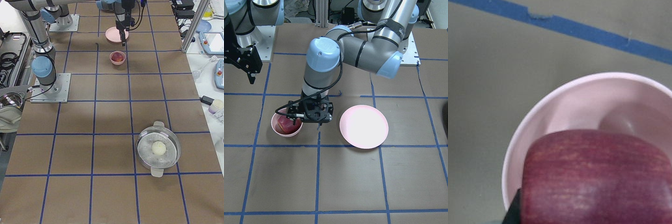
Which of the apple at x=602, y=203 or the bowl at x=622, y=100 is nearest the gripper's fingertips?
apple
